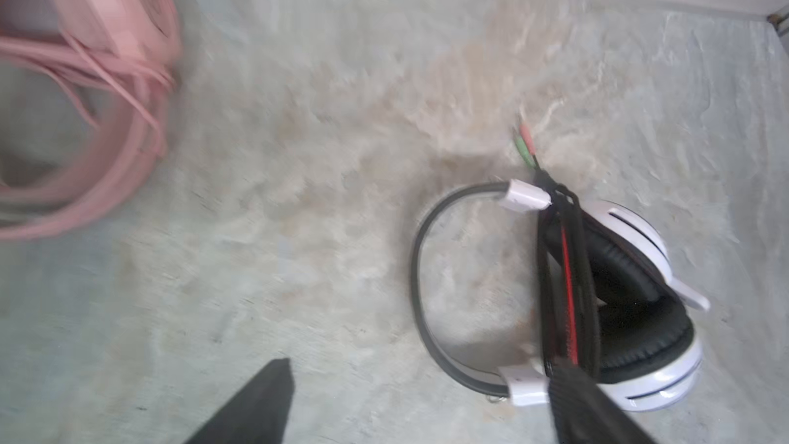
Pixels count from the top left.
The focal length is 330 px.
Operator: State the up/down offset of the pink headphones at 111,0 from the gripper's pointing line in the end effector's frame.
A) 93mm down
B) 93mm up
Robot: B) 93mm up
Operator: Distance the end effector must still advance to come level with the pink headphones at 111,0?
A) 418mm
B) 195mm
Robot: B) 195mm
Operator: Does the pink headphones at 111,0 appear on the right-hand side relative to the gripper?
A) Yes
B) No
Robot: B) No
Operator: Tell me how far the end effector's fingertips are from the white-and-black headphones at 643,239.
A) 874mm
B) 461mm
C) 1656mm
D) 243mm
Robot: D) 243mm
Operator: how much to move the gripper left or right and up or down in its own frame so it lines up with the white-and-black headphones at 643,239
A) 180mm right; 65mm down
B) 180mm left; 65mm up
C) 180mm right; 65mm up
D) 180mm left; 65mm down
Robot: A) 180mm right; 65mm down
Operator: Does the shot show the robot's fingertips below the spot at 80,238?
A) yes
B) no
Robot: A) yes
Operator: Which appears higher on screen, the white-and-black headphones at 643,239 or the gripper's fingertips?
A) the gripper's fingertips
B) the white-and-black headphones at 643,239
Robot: B) the white-and-black headphones at 643,239
